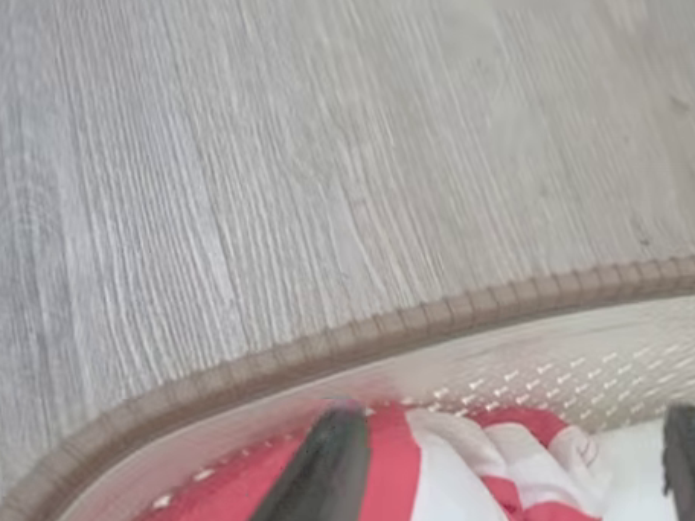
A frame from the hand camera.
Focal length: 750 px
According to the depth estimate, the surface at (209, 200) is 15 inches from the camera.
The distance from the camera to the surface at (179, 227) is 15 inches.
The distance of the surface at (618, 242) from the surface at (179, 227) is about 9 inches.
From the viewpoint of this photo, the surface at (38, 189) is 15 inches away.
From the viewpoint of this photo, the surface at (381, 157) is 16 inches away.
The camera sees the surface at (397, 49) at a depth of 17 inches.
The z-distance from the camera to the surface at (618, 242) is 15 inches.
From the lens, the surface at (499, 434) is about 10 inches away.
